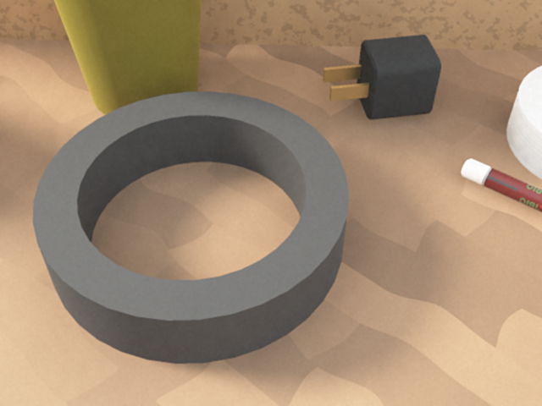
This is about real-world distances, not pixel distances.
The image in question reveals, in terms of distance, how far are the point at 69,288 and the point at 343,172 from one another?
97 millimetres

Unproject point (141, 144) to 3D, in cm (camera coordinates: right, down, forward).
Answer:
(-4.8, -2.2, 26.0)

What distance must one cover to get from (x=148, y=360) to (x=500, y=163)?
15.6 cm

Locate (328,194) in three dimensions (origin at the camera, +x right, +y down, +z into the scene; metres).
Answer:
(0.019, -0.003, 0.231)

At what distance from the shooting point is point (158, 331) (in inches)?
7.97

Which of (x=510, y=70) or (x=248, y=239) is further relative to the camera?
(x=510, y=70)

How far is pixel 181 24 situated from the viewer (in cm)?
26.4

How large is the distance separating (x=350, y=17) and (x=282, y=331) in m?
0.163

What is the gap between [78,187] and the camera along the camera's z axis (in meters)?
0.233

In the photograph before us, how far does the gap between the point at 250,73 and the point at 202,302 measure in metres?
0.144

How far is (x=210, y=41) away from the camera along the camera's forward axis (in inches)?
13.04

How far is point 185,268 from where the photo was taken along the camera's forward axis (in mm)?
240

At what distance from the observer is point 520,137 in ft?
0.894

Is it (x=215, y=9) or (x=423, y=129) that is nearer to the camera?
(x=423, y=129)

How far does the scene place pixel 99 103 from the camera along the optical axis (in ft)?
0.959

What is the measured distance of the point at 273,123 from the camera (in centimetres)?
25.6

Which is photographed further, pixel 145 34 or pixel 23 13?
pixel 23 13
